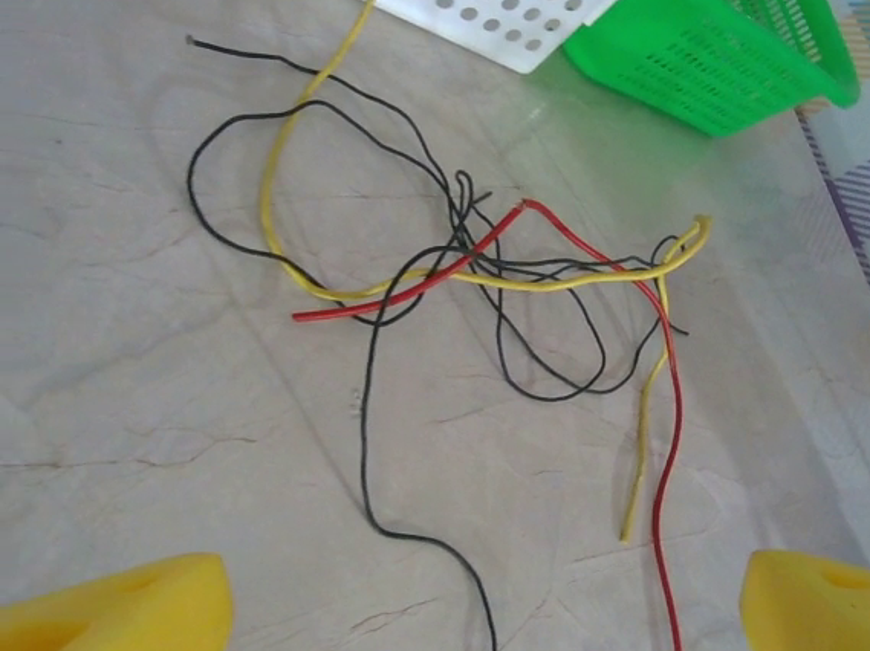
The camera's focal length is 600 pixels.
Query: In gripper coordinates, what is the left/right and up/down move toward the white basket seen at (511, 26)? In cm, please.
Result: Right 2 cm and up 9 cm
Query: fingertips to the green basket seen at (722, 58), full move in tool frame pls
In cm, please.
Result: Right 15 cm, up 8 cm and forward 35 cm
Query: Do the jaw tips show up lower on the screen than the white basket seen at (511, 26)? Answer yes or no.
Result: Yes
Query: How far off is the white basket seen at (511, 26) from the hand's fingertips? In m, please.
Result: Around 0.30 m
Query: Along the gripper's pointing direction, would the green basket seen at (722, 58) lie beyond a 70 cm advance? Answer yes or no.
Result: No
